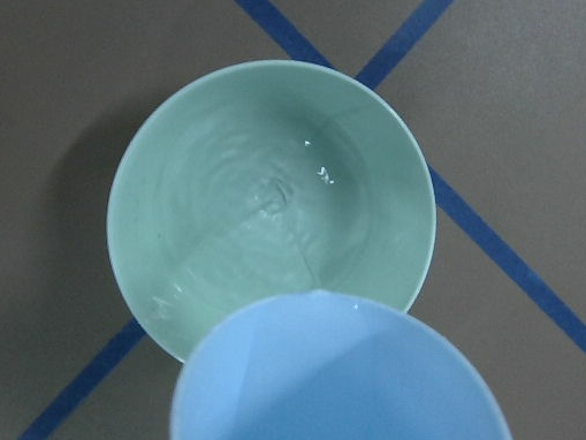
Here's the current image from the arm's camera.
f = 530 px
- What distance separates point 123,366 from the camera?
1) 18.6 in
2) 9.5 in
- 2
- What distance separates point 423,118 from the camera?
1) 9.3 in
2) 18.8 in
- 1
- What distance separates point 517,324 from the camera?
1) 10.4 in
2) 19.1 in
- 1
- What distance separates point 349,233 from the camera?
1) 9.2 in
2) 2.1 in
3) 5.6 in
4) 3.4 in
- 1
